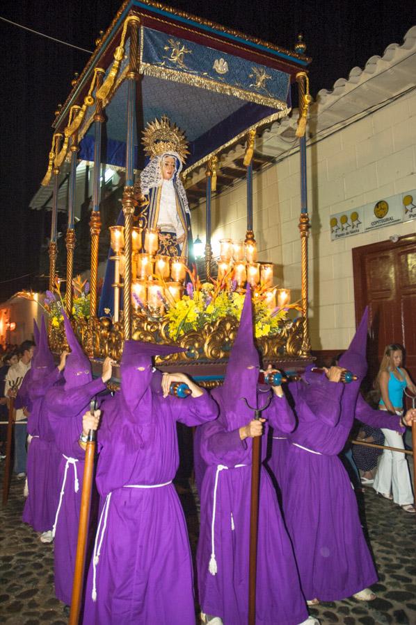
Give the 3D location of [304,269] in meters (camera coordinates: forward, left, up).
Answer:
(4.75, -1.04, 0.47)

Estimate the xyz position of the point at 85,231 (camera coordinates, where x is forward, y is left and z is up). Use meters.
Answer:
(13.30, 3.70, 2.46)

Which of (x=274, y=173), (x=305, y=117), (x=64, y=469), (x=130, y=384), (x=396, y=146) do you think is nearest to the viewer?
(x=130, y=384)

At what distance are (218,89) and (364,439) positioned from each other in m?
4.82

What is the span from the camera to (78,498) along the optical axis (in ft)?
11.4

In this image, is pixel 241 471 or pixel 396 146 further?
pixel 396 146

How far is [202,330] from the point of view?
398 cm

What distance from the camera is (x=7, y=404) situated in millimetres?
7285

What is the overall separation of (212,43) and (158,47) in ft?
1.88

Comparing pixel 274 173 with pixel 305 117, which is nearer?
pixel 305 117

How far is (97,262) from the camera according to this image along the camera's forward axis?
5.25 meters

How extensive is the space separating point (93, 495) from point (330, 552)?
218cm

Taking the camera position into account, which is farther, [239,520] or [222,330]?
[222,330]

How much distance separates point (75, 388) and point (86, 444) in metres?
0.95

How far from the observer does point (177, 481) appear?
616 centimetres

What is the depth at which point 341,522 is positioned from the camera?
3.34 m

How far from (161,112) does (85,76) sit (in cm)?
116

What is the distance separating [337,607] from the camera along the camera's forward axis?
3.25m

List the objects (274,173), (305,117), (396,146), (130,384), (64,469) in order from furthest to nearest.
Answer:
1. (274,173)
2. (396,146)
3. (305,117)
4. (64,469)
5. (130,384)

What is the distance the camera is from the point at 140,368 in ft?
8.84

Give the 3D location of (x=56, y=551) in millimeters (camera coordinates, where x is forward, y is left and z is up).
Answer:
(3381, 1171, -1840)

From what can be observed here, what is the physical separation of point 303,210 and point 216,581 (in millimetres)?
3608

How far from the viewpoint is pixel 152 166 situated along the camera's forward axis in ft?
17.8
